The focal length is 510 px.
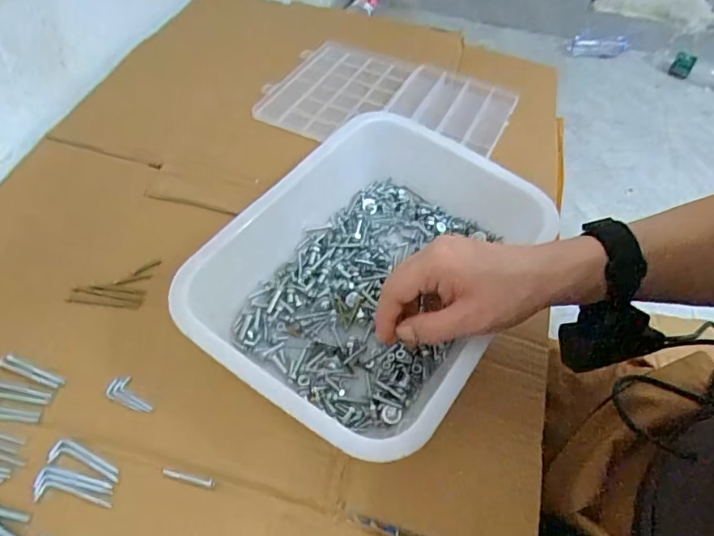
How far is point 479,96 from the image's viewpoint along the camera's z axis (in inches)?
25.23

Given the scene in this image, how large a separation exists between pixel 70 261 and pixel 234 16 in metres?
0.59

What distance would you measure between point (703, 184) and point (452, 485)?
1404 mm

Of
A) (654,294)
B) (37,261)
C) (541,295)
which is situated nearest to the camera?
(541,295)

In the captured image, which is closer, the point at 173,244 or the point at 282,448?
the point at 282,448

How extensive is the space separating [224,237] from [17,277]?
198mm

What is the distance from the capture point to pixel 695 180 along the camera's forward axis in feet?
4.57

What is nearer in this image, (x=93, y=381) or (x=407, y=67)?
(x=93, y=381)

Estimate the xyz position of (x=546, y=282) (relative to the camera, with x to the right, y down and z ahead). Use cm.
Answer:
(12.7, 1.0, 34.6)

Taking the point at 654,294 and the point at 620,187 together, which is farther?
the point at 620,187

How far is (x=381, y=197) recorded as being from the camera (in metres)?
0.51

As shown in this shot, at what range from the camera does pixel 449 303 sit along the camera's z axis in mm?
357

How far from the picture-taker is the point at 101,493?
352mm

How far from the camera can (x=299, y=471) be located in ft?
1.22

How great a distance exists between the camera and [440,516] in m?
0.36

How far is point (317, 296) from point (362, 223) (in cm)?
9.1

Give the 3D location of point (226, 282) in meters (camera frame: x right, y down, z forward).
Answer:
(-0.106, 0.012, 0.419)

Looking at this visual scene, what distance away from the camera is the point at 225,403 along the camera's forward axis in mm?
388

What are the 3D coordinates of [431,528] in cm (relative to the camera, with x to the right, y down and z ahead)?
(5.2, 18.1, 35.8)

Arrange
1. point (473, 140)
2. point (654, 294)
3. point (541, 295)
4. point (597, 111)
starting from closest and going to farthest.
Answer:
point (541, 295), point (654, 294), point (473, 140), point (597, 111)

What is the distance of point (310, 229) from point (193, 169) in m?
0.16

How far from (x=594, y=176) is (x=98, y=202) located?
1.19m

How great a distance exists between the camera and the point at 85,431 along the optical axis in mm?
376
